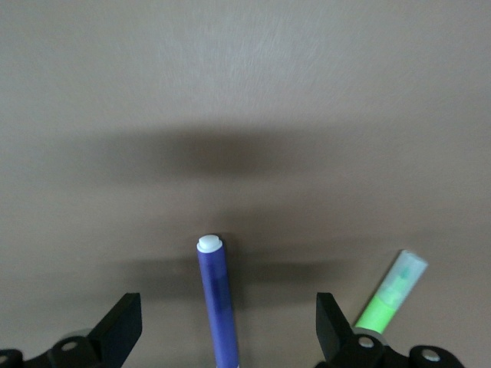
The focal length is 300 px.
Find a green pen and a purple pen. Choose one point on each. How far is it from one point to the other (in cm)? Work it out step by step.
Green pen: at (391, 296), depth ≈ 18.9 cm
Purple pen: at (218, 299), depth ≈ 18.6 cm
Difference in the image plane ≈ 11.1 cm
Depth difference = 18.9 − 18.6 = 0.3 cm
Straight-line distance = √(difference in the image plane² + depth difference²) = √(11.1² + 0.3²) = 11.1 cm
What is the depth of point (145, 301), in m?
0.19
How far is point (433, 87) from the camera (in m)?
0.16
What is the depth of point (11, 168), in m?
0.17
